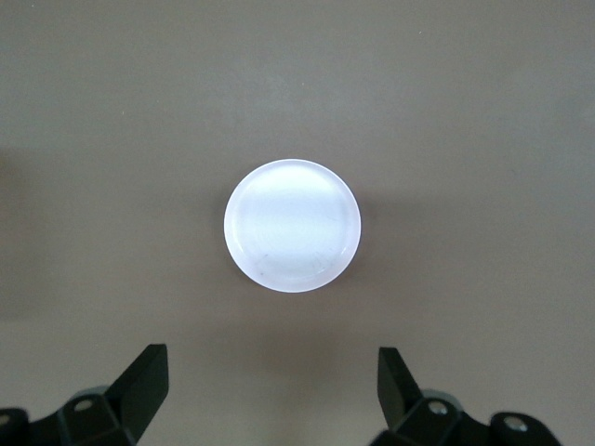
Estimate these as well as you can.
Question: Camera distance of the white plate located at 292,225?
A) 237 millimeters B) 501 millimeters C) 112 millimeters D) 53 millimeters
Answer: B) 501 millimeters

Question: how wide the white plate located at 292,225 is?
A) 129 millimeters B) 185 millimeters C) 384 millimeters D) 267 millimeters
Answer: B) 185 millimeters

